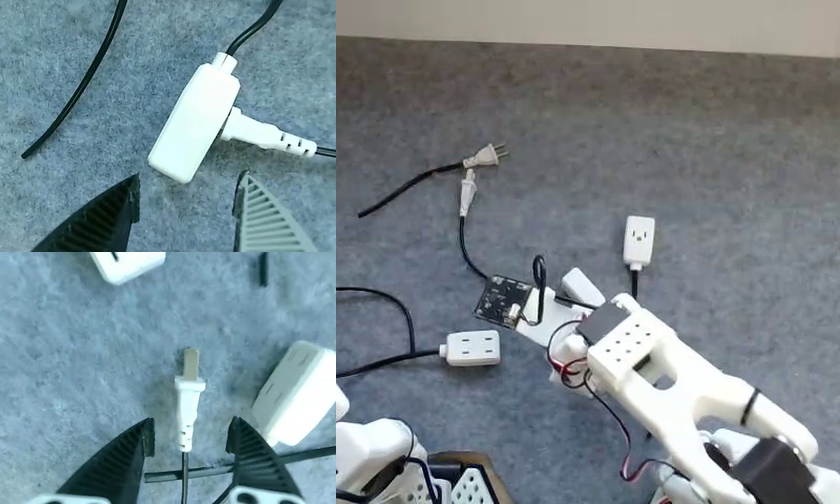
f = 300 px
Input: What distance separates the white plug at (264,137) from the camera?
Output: 149 mm
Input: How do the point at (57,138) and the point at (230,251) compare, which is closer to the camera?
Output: the point at (230,251)
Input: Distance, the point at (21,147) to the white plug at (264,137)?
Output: 157 mm
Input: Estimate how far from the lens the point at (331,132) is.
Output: 152 mm
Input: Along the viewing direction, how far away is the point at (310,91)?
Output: 157 mm
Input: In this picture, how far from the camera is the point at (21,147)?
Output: 202 mm
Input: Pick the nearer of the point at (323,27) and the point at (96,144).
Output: the point at (323,27)
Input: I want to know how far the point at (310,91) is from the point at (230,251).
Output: 93 mm
